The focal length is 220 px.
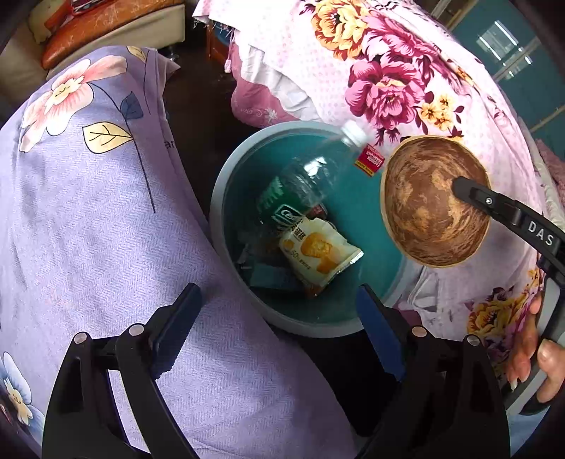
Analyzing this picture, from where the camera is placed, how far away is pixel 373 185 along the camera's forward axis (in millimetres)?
273

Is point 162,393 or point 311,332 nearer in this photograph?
point 162,393

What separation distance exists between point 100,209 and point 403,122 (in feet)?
1.077

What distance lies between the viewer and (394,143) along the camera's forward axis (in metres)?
0.248

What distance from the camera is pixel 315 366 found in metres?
0.168

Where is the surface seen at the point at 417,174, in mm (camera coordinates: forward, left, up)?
(146, -115, 45)

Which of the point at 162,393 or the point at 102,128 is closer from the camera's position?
the point at 162,393

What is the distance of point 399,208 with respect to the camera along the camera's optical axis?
154 mm

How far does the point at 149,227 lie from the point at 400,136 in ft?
0.981

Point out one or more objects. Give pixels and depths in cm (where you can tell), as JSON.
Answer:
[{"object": "plastic bottle", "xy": [303, 184], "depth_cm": 25.7}, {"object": "snack packet", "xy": [317, 250]}]

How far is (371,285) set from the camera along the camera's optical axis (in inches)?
10.00

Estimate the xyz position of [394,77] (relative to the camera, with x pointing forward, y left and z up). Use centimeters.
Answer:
(19.5, -15.2, 19.5)

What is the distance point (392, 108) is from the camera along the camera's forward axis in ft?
0.725

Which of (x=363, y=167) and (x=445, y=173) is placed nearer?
(x=445, y=173)

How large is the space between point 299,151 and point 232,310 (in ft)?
0.685

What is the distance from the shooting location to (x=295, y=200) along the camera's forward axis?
0.261 m

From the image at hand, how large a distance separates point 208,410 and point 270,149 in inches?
9.88

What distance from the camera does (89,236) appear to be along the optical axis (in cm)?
10.6
